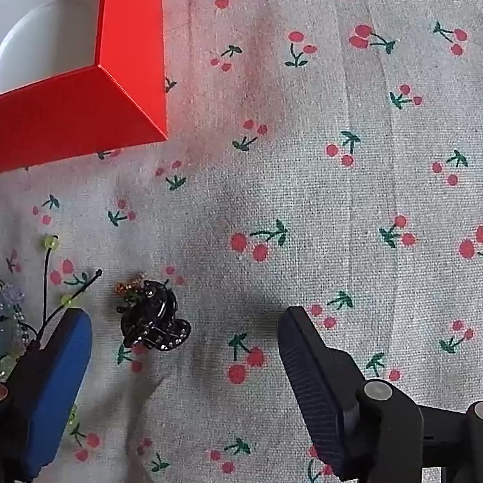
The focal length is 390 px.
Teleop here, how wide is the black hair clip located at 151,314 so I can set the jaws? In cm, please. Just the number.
2.1
